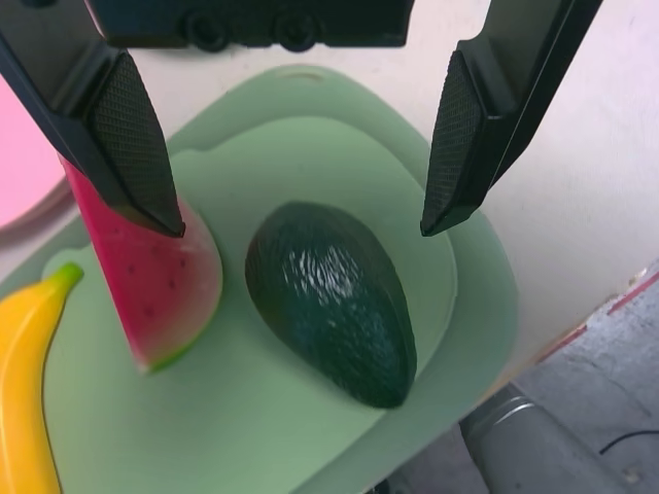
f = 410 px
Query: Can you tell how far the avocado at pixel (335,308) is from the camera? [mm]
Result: 154
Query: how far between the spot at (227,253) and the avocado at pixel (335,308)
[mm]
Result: 90
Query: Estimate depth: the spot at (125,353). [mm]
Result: 225
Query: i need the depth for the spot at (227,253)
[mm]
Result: 219
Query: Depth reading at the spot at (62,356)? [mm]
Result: 234
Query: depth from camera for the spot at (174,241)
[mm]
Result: 181
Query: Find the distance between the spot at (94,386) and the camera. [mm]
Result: 226
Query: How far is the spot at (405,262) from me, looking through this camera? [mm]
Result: 196
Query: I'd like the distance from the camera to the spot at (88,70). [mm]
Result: 79
